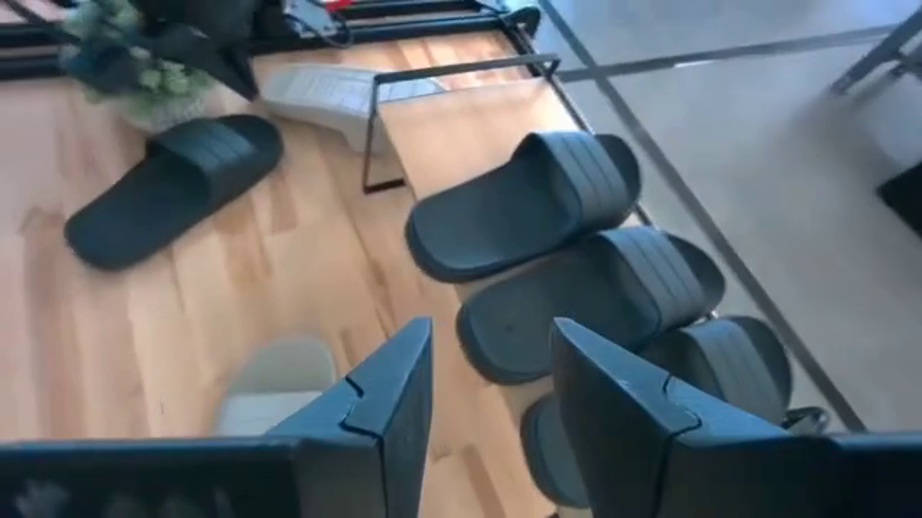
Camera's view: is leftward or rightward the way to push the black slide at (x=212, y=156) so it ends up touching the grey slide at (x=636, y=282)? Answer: Rightward.
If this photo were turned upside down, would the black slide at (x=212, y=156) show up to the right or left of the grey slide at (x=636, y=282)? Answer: Right.
